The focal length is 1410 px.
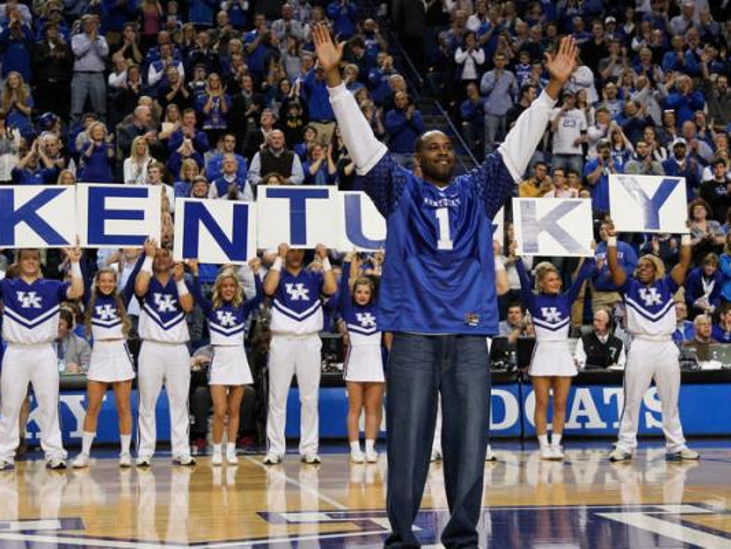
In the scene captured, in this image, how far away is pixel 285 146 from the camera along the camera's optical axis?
20.1m

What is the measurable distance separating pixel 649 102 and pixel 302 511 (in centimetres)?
1345

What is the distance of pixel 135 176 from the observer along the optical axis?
1776 centimetres

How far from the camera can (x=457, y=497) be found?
6756 millimetres

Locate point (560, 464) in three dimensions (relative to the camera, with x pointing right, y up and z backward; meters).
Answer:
(1.95, -1.91, -14.14)

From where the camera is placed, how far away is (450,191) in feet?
23.1

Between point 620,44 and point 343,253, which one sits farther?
point 620,44

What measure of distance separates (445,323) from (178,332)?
7.86m

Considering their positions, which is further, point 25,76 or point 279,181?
point 25,76

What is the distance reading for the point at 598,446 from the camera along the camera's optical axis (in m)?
16.3

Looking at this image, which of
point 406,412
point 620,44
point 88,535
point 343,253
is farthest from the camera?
point 620,44

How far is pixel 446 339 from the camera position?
22.5ft

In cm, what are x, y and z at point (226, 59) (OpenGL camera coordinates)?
(-207, 321, -2101)

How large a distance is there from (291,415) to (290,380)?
1.81 metres

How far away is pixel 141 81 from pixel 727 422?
968cm

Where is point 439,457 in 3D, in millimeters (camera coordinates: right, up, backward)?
(785, -1940, -14917)

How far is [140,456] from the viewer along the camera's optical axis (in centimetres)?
1425

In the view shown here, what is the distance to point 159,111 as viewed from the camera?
1983 cm

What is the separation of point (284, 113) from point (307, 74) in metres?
1.07

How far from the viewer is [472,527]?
22.2 ft

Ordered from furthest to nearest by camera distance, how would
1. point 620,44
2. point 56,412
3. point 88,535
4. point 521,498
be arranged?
point 620,44 > point 56,412 > point 521,498 > point 88,535

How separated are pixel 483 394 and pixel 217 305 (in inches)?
318

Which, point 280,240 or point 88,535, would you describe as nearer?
point 88,535
